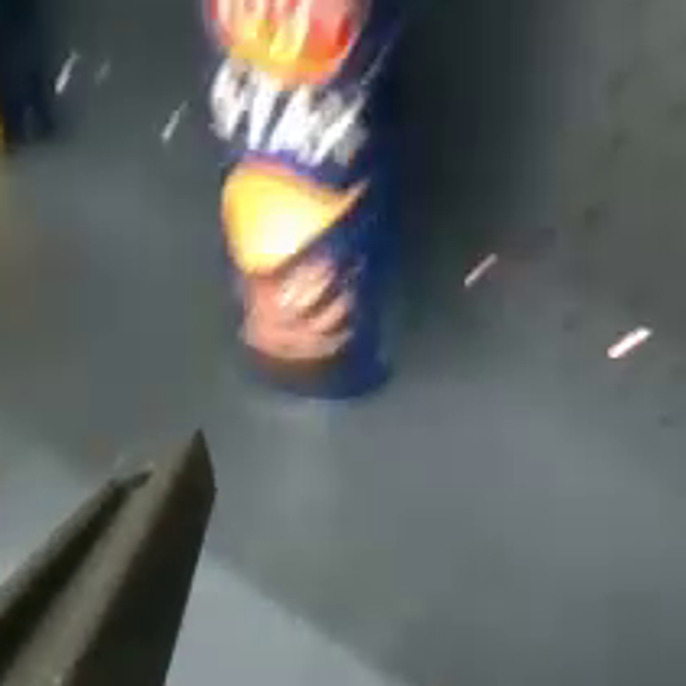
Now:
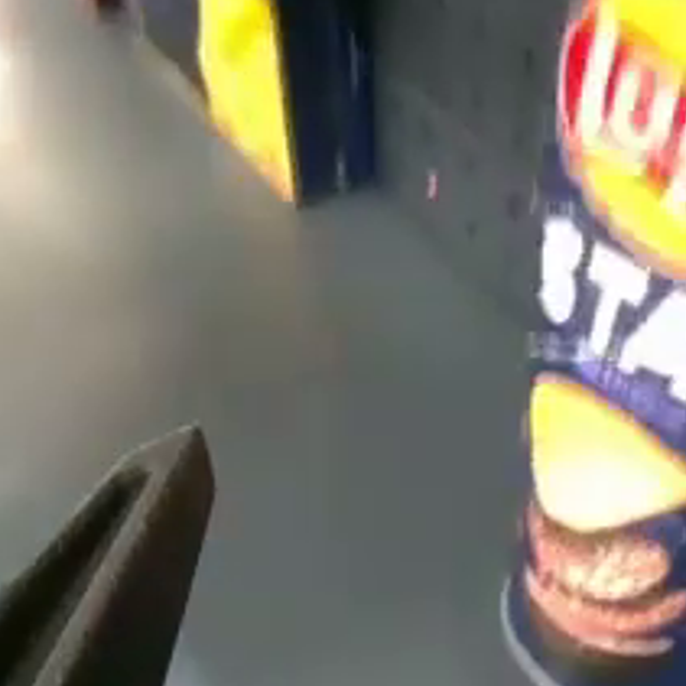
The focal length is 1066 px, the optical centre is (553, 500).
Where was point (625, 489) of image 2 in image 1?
[294, 228]
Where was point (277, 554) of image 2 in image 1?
[66, 373]
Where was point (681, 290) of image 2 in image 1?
[293, 93]
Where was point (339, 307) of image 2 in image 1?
[56, 223]
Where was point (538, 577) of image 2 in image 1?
[250, 323]
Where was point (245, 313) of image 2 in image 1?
out of view
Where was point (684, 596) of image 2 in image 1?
[348, 293]
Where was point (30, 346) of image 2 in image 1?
out of view
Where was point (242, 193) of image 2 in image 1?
out of view
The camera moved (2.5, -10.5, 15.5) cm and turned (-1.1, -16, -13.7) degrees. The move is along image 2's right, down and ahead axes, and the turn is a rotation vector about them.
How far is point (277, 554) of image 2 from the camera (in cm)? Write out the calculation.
In image 1: (66, 373)
Lens distortion: small
Without the rotation = (66, 373) rotated by (1.1, 16, 13.7) degrees = (431, 293)
Disparity in y = 293 - 554 = -261 px
Pixels from centre = 293 - 500 = -207 px
Depth = (focal length · move down - pixels from centre · move ahead) / disparity = (1066 · (-10.5) - (-207) · 15.5) / (-261) = (-11193 - (-3208.5)) / (-261) = -7984.5 / (-261) = 30.6 cm
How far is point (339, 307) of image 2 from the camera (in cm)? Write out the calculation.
In image 1: (56, 223)
Lens distortion: small
Without the rotation = (56, 223) rotated by (1.1, 16, 13.7) degrees = (454, 154)
Disparity in y = 154 - 307 = -153 px
Pixels from centre = 154 - 500 = -346 px
Depth = (focal length · move down - pixels from centre · move ahead) / disparity = (1066 · (-10.5) - (-346) · 15.5) / (-153) = (-11193 - (-5363)) / (-153) = -5830 / (-153) = 38.1 cm
